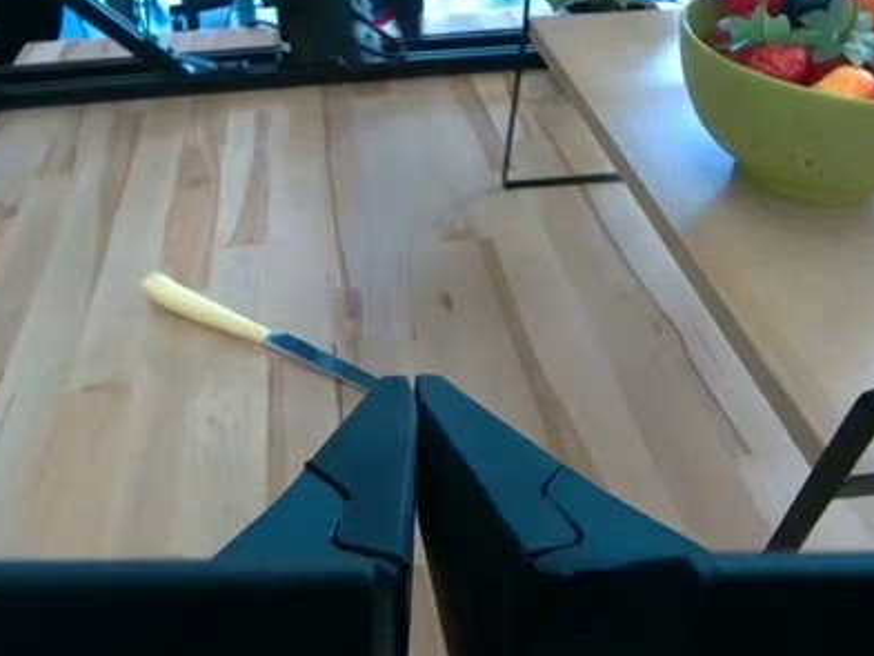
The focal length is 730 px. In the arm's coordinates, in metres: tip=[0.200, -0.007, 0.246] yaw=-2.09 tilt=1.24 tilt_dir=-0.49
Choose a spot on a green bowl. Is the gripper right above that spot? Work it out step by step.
Green bowl: pixel (828, 136)
Going straight down, the gripper lands: below the picture
Error right in the picture: about 0.172 m
Error up in the picture: about 0.186 m
Picture right, in the arm's axes = (cos(yaw), sin(yaw)) = (cos(-2.09), sin(-2.09)) = (-0.496, -0.868)
Picture up, in the arm's axes = (-sin(yaw), cos(yaw)) = (0.868, -0.496)
Move = error right * picture right + error up * picture up = 0.172 * (-0.496, -0.868) + 0.186 * (0.868, -0.496) = (0.076, -0.242) m
Goal = tip + move = (0.200, -0.007) + (0.076, -0.242) = (0.276, -0.249) m
Distance to move = sqrt(0.076^2 + (-0.242)^2) = 0.254 m
Lined up (within 0.02 m)? 0.254 >= 0.02, so no
